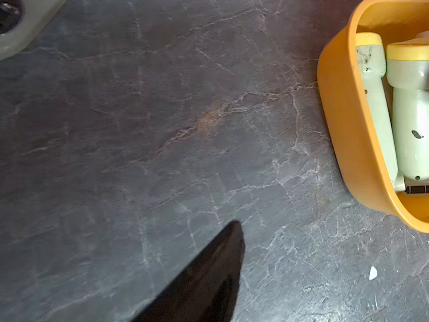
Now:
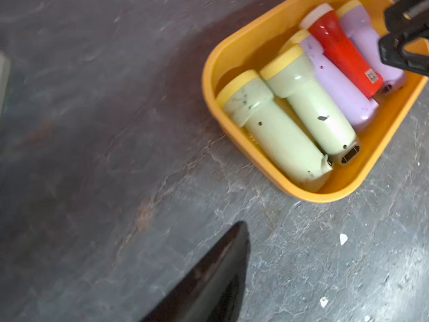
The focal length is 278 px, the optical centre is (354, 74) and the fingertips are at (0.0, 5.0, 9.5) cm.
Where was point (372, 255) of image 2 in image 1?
[392, 311]
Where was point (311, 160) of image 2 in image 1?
[391, 166]
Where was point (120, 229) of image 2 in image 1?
[180, 118]
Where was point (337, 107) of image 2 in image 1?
out of view
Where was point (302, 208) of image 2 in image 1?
[349, 212]
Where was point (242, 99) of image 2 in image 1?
[365, 56]
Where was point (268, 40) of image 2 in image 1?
[394, 23]
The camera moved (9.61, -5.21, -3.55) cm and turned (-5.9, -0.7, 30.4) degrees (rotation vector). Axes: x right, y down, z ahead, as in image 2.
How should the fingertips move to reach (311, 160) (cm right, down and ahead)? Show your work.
In image 1: (391, 166)
Lens distortion: small
Corrected for the turn = (391, 166) rotated by (5.9, 0.7, -30.4) degrees = (427, 105)
Disparity in x = 427 − 311 = 116 px
Pixels from centre = 427 − 354 = 73 px
Depth = (focal length × move right − pixels from centre × move ahead) / disparity = (278 × 9.61 − 73 × (-3.55)) / 116 = (2671.58 − (-259.15)) / 116 = 2930.73 / 116 = 25.3 cm
Right of the camera ≈ -3.9 cm
Down from the camera ≈ 7.3 cm
Offset = (right, down, depth) − fingertips = (-3.9, 7.3, 25.3) − (0.0, 5.0, 9.5) = (-3.9, 2.3, 15.8) cm
Is that point where the fingertips would close? no
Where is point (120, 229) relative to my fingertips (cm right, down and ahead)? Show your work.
In image 1: (180, 118)
Lens distortion: small
Corrected for the turn = (180, 118) rotated by (5.9, 0.7, -30.4) degrees = (226, 168)
Disparity in x = 226 − 120 = 106 px
Pixels from centre = 226 − 354 = -128 px
Depth = (focal length × move right − pixels from centre × move ahead) / disparity = (278 × 9.61 − (-128) × (-3.55)) / 106 = (2671.58 − 454.4) / 106 = 2217.18 / 106 = 20.9 cm
Right of the camera ≈ -17.7 cm
Down from the camera ≈ 10.9 cm
Offset = (right, down, depth) − fingertips = (-17.7, 10.9, 20.9) − (0.0, 5.0, 9.5) = (-17.7, 5.9, 11.4) cm
Is that point where the fingertips would close? no
